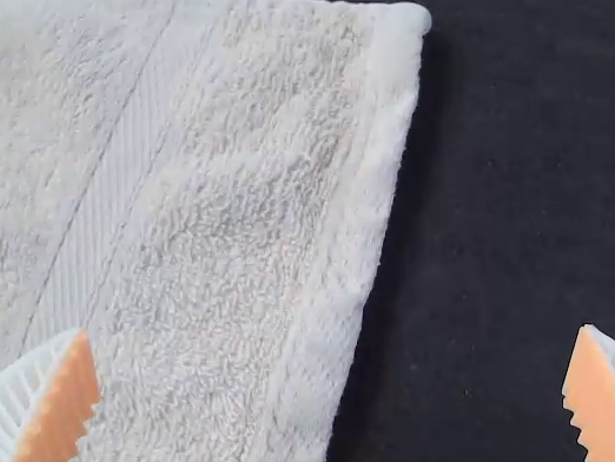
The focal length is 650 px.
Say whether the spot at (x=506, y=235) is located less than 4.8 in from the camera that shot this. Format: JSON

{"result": false}

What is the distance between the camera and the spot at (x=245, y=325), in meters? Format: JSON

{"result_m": 0.160}

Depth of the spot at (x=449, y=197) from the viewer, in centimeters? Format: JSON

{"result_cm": 17.0}

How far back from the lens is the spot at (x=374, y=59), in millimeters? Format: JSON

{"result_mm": 184}

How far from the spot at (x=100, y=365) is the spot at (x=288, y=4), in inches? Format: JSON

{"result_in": 4.9}

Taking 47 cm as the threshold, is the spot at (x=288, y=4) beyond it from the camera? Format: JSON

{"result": false}

